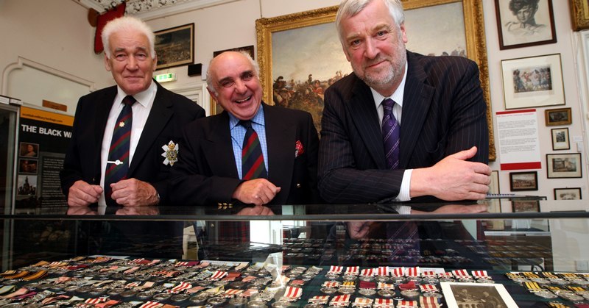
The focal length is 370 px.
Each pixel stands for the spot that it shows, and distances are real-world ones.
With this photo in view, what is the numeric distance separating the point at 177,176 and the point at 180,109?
512 mm

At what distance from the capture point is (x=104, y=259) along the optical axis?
1319 mm

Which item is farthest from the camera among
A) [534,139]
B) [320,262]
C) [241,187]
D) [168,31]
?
[168,31]

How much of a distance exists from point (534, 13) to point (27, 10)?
6547 millimetres

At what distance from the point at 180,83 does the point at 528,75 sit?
500 centimetres

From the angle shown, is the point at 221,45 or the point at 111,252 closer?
the point at 111,252

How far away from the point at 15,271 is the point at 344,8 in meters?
1.69

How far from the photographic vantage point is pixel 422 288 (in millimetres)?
876

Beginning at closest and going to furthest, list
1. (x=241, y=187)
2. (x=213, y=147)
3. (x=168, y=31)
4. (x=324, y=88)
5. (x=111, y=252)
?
(x=111, y=252)
(x=241, y=187)
(x=213, y=147)
(x=324, y=88)
(x=168, y=31)

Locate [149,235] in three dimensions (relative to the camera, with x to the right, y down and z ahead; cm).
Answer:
(-47, 27, 120)

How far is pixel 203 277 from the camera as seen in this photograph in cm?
106

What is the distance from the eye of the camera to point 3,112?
14.7ft

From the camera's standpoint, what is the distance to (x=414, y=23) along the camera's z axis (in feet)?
16.0

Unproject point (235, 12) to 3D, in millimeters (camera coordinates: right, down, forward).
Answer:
(-949, -2275, 5895)

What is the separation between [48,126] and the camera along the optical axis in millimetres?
5188

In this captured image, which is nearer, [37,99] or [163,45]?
[37,99]

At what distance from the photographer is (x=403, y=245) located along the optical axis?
1014 mm

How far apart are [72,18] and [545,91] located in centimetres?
674

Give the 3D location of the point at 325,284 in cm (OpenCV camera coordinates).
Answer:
(8, 33, 94)

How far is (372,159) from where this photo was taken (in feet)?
6.04

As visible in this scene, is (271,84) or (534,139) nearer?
(534,139)

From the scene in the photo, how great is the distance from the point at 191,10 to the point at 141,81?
4.39 meters

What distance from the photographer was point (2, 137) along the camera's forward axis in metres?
4.55
